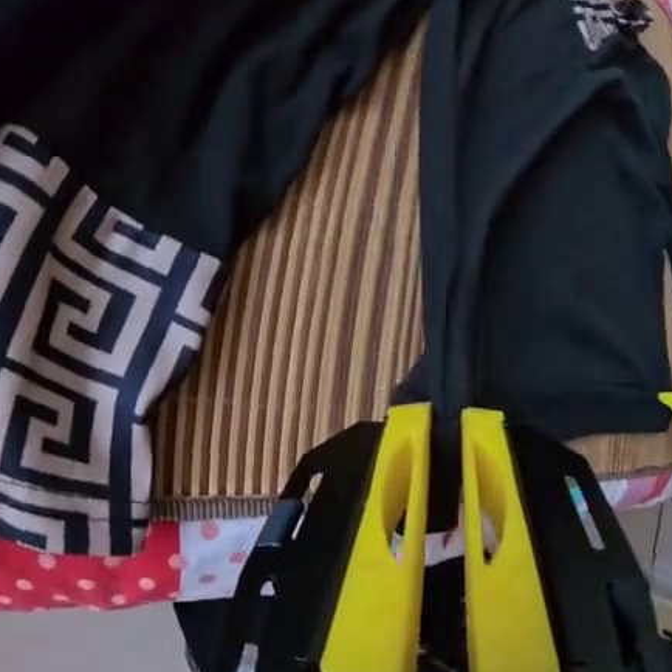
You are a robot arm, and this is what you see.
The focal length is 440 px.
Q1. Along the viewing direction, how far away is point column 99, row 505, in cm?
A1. 16.8 cm

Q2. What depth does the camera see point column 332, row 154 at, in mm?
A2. 240 mm

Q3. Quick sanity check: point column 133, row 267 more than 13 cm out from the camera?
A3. yes

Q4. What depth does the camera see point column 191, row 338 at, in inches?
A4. 7.7 in

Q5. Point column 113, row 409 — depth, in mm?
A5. 179 mm

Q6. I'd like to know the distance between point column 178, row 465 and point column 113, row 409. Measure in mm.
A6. 43 mm

